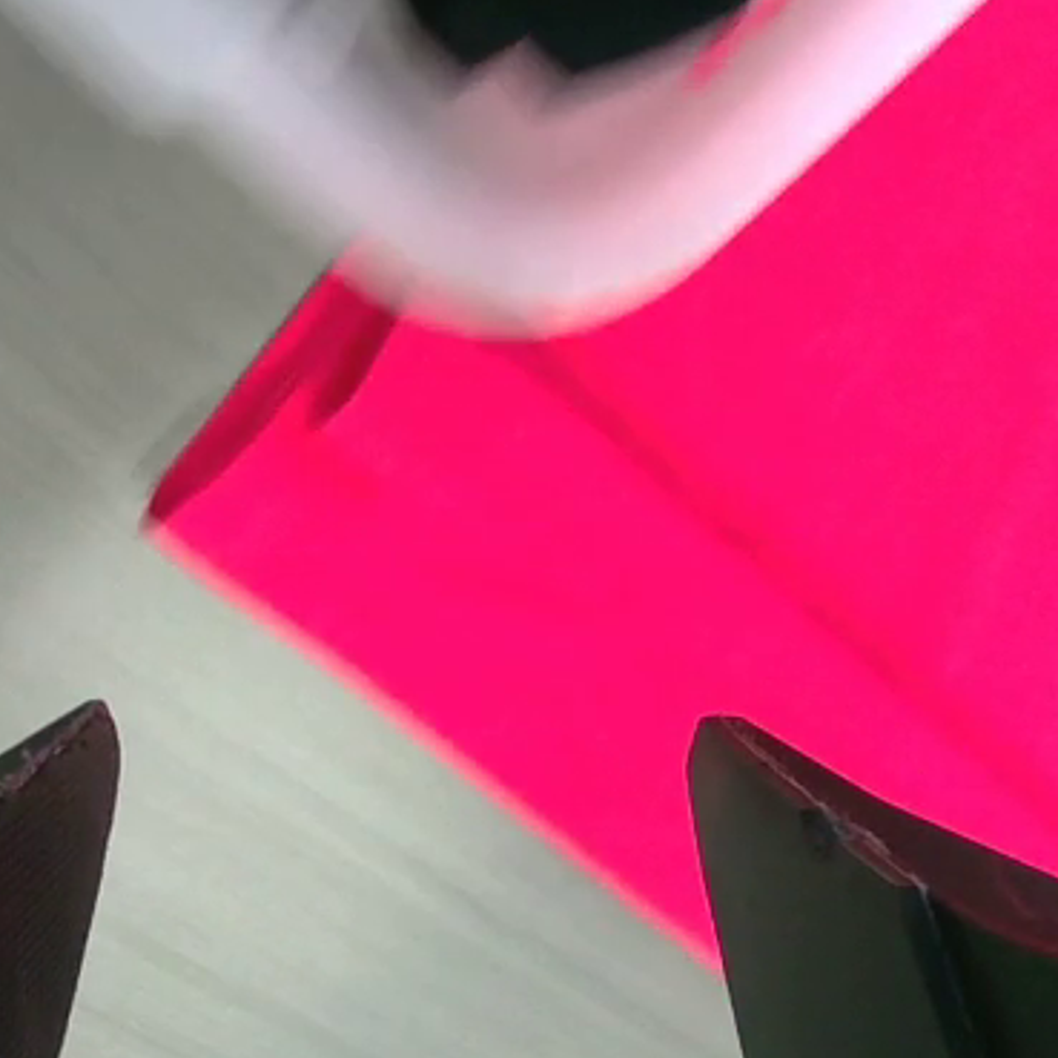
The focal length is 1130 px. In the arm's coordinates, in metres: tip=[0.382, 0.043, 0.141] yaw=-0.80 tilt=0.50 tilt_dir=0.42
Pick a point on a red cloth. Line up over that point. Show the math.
Red cloth: pixel (961, 491)
Spot straight below the gripper: (316, 460)
Error right in the image ~ 0.170 m
Error up in the image ~ -0.016 m
Image right, in the arm's axes = (cos(yaw), sin(yaw)) = (cos(-0.80), sin(-0.80)) = (0.697, -0.717)
Image up, in the arm's axes = (-sin(yaw), cos(yaw)) = (0.717, 0.697)
Move = error right * image right + error up * image up = 0.170 * (0.697, -0.717) + (-0.016) * (0.717, 0.697) = (0.107, -0.133) m
New position = tip + move = (0.382, 0.043) + (0.107, -0.133) = (0.489, -0.090) m
Length of the move = sqrt(0.107**2 + (-0.133)**2) = 0.171 m
Lined up to begin with (within 0.02 m)? 0.171 >= 0.02, so no
